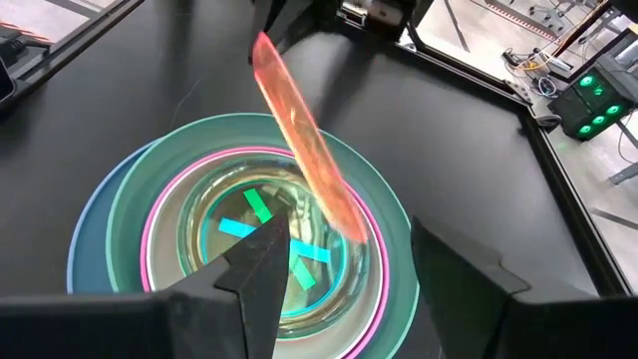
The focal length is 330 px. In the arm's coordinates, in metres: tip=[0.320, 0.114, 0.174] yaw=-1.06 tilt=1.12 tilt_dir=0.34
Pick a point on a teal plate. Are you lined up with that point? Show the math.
Teal plate: at (222, 133)
Going straight down, the gripper lands: below the picture
Error right in the picture: about -0.062 m
Error up in the picture: about 0.174 m
Picture right, in the arm's axes = (cos(yaw), sin(yaw)) = (cos(-1.06), sin(-1.06)) = (0.489, -0.872)
Picture up, in the arm's axes = (-sin(yaw), cos(yaw)) = (0.872, 0.489)
Move = error right * picture right + error up * picture up = -0.062 * (0.489, -0.872) + 0.174 * (0.872, 0.489) = (0.121, 0.139) m
New position = tip + move = (0.320, 0.114) + (0.121, 0.139) = (0.441, 0.253) m
Length of the move = sqrt(0.121^2 + 0.139^2) = 0.184 m
Lined up (within 0.02 m)? 0.184 >= 0.02, so no
